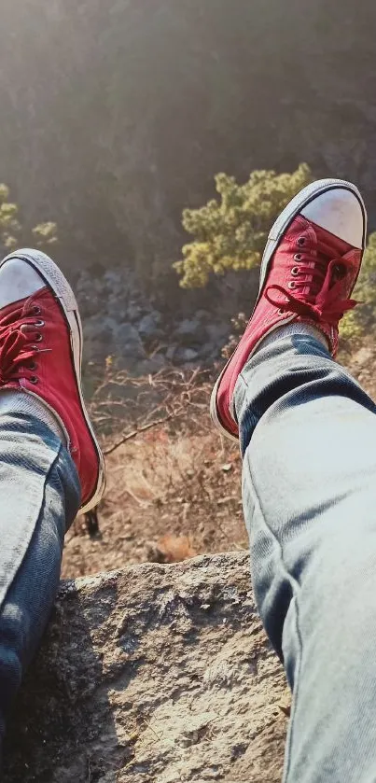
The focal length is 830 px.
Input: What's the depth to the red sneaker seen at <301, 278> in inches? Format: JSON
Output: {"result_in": 31.9}
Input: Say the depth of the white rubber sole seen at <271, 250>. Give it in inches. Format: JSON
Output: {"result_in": 34.0}
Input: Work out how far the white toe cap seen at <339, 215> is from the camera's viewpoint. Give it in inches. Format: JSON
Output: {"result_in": 33.4}
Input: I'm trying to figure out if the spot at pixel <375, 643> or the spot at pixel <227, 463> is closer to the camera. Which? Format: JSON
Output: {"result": "spot at pixel <375, 643>"}
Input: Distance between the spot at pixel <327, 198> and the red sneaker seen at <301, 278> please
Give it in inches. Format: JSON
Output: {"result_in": 4.2}
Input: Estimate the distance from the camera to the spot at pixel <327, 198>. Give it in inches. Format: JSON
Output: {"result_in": 33.7}
